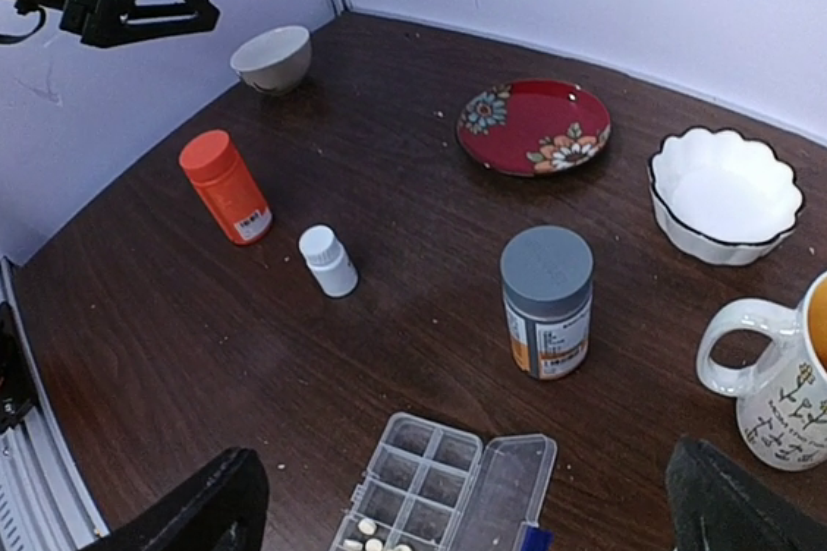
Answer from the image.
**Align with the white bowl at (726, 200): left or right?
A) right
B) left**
A

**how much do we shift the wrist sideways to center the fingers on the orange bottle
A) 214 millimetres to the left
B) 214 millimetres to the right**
A

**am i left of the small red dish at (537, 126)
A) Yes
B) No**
A

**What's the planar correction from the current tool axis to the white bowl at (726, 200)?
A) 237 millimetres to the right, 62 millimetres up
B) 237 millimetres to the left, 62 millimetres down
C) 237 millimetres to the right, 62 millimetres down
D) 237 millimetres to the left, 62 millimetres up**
C

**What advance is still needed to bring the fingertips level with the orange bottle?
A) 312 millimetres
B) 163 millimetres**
A

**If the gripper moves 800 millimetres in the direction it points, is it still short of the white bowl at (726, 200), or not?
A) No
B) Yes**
A

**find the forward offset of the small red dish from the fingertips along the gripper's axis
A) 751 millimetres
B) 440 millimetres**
B

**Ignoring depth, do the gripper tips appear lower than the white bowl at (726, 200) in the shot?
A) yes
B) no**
A

